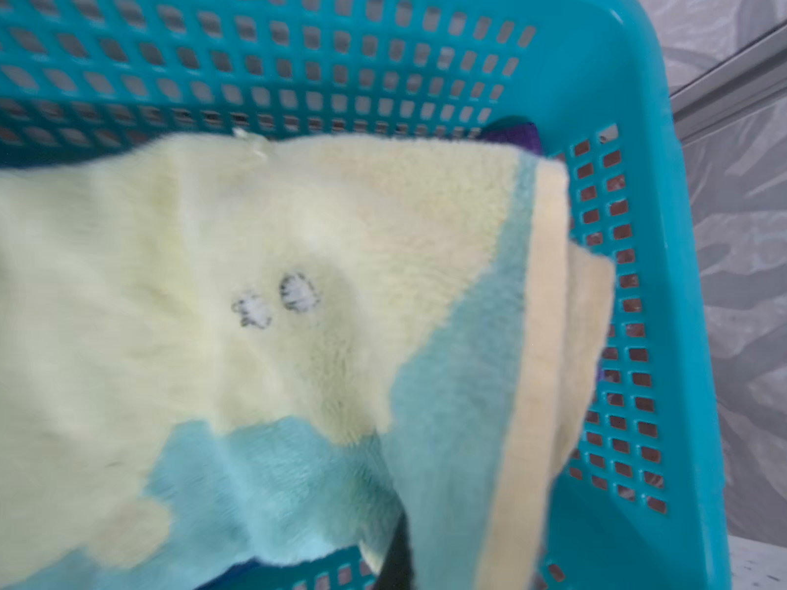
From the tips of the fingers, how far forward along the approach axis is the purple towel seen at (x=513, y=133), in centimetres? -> 12.8 centimetres
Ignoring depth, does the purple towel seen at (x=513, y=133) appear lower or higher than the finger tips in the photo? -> higher
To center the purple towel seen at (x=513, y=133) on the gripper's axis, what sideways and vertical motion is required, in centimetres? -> right 4.1 centimetres, up 8.1 centimetres
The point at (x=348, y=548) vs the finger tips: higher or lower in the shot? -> lower
